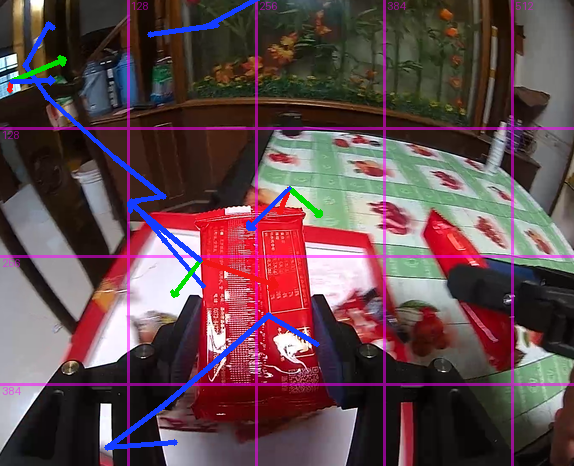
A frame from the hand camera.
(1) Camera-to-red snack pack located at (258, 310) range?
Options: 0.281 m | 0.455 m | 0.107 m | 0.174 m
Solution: 0.107 m
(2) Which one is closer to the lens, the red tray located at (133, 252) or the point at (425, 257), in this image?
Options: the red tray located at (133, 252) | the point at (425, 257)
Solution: the red tray located at (133, 252)
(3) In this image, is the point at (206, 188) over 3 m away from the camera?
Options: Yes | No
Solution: No
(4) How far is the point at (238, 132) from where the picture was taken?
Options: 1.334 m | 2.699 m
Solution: 1.334 m
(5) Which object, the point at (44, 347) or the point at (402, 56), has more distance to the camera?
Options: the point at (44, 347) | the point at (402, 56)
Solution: the point at (402, 56)
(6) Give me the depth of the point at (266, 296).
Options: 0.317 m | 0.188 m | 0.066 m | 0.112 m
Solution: 0.112 m
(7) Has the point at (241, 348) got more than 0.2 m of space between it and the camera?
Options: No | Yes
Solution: No
